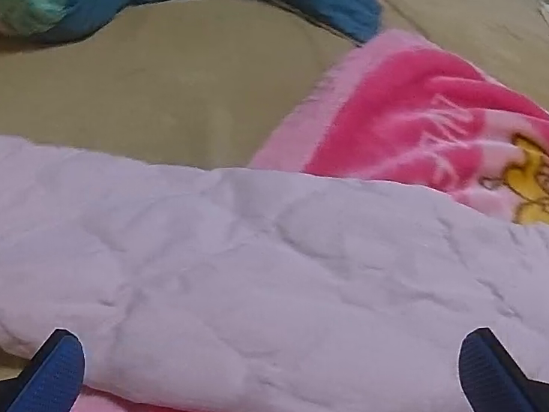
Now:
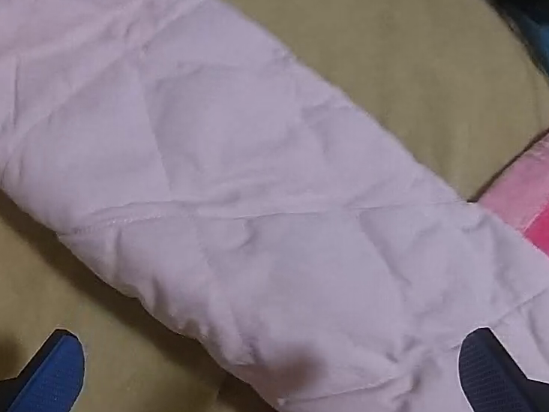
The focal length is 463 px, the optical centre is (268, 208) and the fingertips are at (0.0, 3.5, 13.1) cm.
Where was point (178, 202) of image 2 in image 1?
out of view
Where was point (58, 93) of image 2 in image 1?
out of view
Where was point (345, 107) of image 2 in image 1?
[73, 156]
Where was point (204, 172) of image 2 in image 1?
out of view
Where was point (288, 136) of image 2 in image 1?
[20, 196]
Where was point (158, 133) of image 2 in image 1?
out of view
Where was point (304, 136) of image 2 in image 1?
[35, 190]
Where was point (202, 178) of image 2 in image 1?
out of view
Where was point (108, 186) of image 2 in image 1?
out of view
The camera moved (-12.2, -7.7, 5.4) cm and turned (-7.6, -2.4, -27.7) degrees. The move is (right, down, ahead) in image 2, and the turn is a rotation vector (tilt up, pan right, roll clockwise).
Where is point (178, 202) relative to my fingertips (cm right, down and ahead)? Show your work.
Match in image 1: out of view, so can't triangulate
Estimated depth ≈ 16.3 cm
Right of the camera = (x - centre x) · depth / focal length = (178 - 268) · 16.3 / 463 = -3.2 cm
Down from the camera = (y - centre y) · depth / focal length = (202 - 208) · 16.3 / 463 = -0.2 cm
Offset = (right, down, depth) - fingertips = (-3.2, -0.2, 16.3) - (0.0, 3.5, 13.1) = (-3.2, -3.7, 3.2) cm
Between the fingers? no
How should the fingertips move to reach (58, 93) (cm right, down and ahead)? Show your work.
Match in image 1: out of view, so can't triangulate
Estimated depth ≈ 16.3 cm
Right of the camera ≈ -8.1 cm
Down from the camera ≈ -4.5 cm
Offset = (right, down, depth) - fingertips = (-8.1, -4.5, 16.3) - (0.0, 3.5, 13.1) = (-8.1, -8.0, 3.2) cm
Between the fingers? no
